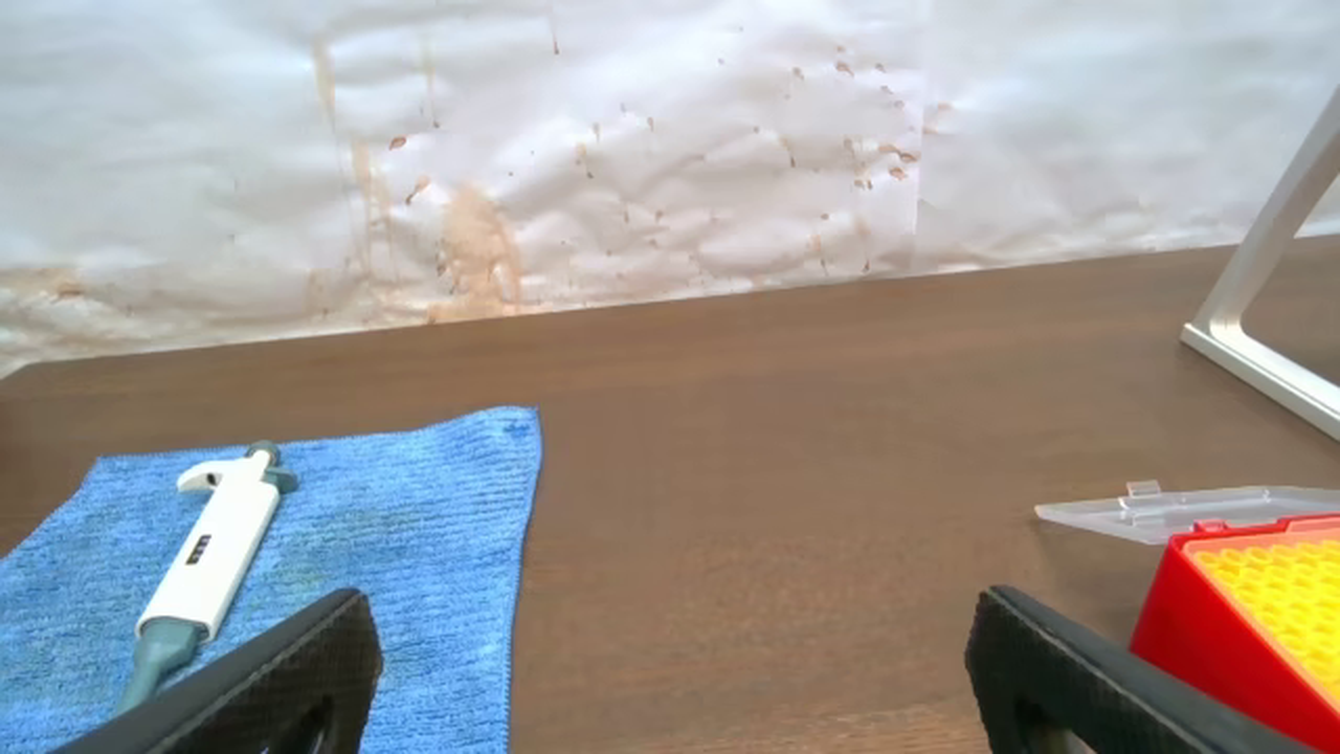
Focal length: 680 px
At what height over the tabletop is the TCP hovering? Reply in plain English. The drop is 16.9 centimetres.
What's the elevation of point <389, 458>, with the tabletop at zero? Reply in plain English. Its height is 0.0 centimetres.
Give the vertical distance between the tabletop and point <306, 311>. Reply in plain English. It's 2.1 centimetres up.
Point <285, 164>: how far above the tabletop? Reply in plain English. It's 14.6 centimetres up.
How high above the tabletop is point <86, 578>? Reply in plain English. It's 0.0 centimetres up.
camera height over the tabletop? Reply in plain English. It's 24.8 centimetres up.
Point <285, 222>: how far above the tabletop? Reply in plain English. Its height is 10.1 centimetres.
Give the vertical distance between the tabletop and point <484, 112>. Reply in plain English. It's 17.0 centimetres up.
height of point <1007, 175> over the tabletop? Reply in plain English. Its height is 8.0 centimetres.
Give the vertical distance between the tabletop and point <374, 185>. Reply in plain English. Its height is 12.2 centimetres.
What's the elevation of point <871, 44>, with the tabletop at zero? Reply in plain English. Its height is 19.3 centimetres.
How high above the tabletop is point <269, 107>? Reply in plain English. Its height is 18.9 centimetres.
